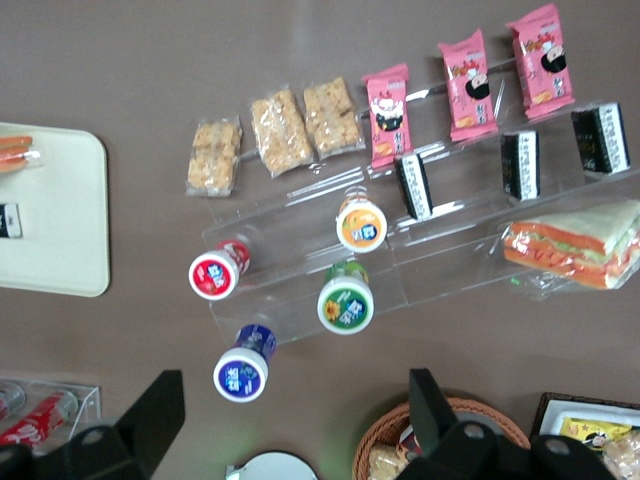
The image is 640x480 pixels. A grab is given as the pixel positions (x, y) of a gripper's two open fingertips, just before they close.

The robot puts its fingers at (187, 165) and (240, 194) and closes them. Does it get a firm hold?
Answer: Yes

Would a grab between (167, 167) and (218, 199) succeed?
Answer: No

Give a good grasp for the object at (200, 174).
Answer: [[188, 154], [245, 159]]

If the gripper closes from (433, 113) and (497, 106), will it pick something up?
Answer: Yes

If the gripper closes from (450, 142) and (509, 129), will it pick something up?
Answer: No

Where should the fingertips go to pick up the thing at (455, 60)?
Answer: [[433, 96], [493, 93]]

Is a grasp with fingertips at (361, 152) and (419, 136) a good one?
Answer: No

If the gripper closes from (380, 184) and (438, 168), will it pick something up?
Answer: Yes

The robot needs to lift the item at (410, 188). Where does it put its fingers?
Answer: [[391, 191], [432, 178]]

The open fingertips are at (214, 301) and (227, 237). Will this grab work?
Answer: Yes

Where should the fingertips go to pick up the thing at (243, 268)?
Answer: [[198, 246], [242, 292]]

